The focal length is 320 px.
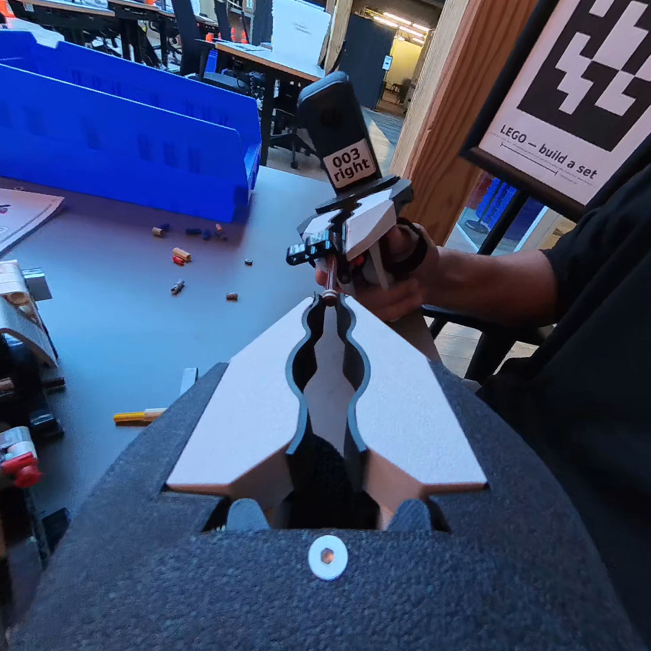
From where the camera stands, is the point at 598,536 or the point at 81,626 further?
the point at 598,536

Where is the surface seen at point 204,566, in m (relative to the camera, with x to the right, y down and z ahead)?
(-0.018, 0.036, 0.048)

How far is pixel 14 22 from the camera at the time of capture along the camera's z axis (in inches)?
97.45

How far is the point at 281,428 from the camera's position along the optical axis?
0.075 m

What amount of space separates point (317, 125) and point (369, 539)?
287 mm

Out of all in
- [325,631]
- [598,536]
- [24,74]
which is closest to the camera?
[325,631]

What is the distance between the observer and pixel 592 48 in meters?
0.421

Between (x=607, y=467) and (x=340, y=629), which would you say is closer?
(x=340, y=629)

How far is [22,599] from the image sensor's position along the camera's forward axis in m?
0.106

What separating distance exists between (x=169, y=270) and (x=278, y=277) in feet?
0.327

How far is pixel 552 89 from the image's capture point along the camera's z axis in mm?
462

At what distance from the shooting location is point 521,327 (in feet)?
1.291

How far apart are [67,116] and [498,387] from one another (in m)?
0.489

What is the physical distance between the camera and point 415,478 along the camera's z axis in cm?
6.4

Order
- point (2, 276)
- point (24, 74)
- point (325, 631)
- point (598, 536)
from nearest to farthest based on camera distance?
point (325, 631) → point (2, 276) → point (598, 536) → point (24, 74)

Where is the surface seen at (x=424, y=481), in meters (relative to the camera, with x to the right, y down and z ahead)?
(0.020, 0.031, 0.063)

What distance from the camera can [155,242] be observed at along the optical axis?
12.72 inches

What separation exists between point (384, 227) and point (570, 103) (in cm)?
47.8

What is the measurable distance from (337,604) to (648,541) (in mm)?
249

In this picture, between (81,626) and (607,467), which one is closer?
(81,626)

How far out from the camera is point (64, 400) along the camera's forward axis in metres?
0.184

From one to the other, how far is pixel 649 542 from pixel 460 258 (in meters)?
0.255

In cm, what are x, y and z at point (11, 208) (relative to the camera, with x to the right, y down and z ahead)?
(-28.5, -10.5, 30.2)
